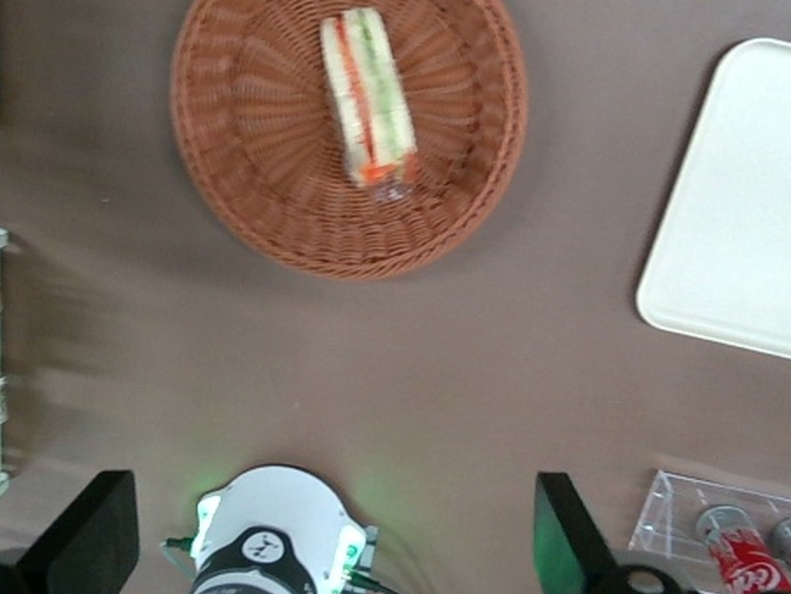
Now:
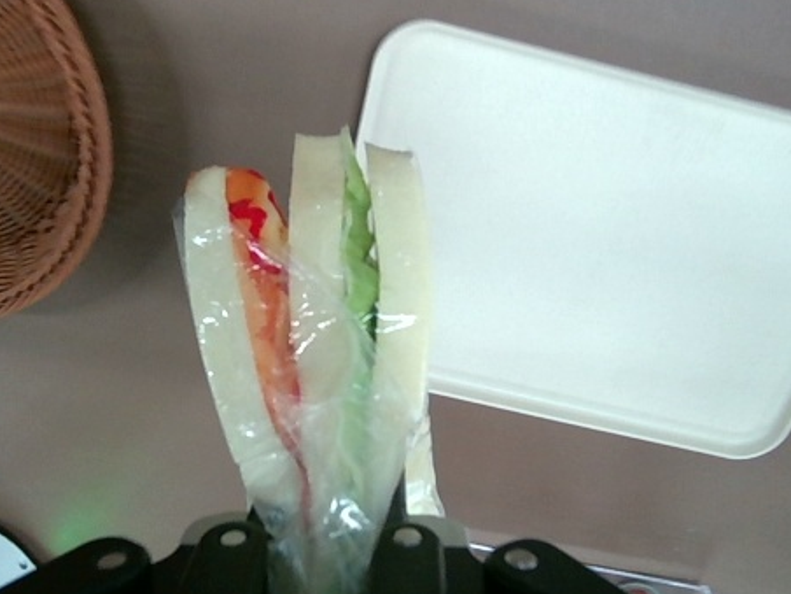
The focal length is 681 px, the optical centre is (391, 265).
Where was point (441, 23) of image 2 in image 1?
[770, 39]
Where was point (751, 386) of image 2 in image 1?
out of view
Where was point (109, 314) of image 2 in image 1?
[457, 281]
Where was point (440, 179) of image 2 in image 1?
[753, 162]
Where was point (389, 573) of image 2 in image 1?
on the gripper
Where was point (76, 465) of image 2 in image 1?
[399, 419]
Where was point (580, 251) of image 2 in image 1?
out of view
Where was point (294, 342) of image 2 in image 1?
out of view
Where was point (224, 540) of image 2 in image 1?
on the gripper
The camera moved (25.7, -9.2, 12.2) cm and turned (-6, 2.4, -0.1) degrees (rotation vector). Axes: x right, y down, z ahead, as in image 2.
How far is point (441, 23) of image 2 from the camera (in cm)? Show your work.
Match in image 1: (770, 39)
Lens distortion: small
Without the rotation = (770, 39) rotated by (6, -2.4, 0.1) degrees = (748, -36)
Disparity in x = 748 - 441 = 307 px
Pixels from centre = 748 - 391 = 357 px
Depth = (focal length × move right - pixels from centre × move ahead) / disparity = (681 × 25.7 - 357 × 12.2) / 307 = (17501.7 - 4355.4) / 307 = 13146.3 / 307 = 42.8 cm
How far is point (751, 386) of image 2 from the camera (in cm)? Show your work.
Match in image 1: out of view, so can't triangulate
Depth by eye ≈ 52.3 cm
